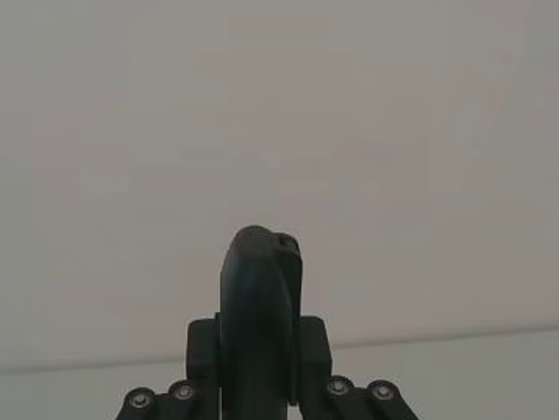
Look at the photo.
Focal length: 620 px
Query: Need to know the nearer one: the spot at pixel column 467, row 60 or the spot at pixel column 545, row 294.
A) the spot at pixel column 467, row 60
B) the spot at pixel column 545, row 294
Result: A) the spot at pixel column 467, row 60
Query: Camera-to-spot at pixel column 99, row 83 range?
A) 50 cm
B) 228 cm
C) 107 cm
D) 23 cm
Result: A) 50 cm
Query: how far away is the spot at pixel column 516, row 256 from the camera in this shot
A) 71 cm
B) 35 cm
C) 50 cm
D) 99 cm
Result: C) 50 cm
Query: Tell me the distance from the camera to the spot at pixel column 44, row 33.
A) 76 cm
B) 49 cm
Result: B) 49 cm
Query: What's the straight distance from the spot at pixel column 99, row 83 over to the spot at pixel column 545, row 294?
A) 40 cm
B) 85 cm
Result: A) 40 cm
